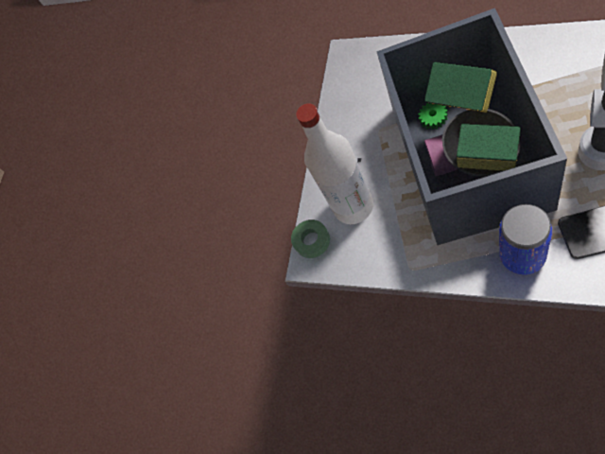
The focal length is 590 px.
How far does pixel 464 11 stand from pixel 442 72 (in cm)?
114.0

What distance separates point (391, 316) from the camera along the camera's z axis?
1613mm

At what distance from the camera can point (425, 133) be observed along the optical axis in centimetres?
109.9

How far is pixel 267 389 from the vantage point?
1632 mm

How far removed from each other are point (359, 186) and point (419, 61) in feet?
0.82

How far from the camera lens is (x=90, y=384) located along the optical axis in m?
1.80

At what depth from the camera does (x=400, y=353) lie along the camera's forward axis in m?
1.57

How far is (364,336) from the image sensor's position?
1.61 m

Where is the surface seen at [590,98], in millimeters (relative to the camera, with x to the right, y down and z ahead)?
(501, -223, 1035)

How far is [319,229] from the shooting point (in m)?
1.06

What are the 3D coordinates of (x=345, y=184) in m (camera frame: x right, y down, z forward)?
(0.069, -0.067, 0.946)

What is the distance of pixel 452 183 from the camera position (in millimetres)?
1043

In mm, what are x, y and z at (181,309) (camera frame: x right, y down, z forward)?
(-375, 255, 1814)

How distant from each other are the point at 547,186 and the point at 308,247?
0.41 m

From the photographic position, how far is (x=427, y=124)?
1090 millimetres

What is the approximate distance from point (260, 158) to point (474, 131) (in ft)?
3.71

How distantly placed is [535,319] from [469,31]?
0.82 metres
